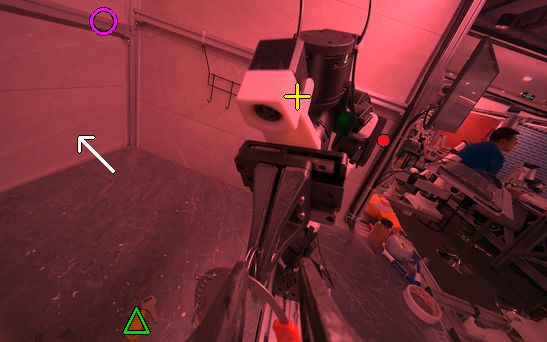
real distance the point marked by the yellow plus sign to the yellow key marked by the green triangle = 48 centimeters
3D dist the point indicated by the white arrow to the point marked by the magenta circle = 36 centimeters
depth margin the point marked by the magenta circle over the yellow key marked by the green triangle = 24 centimeters
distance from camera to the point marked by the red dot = 70 centimeters
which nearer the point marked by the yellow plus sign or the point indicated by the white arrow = the point marked by the yellow plus sign
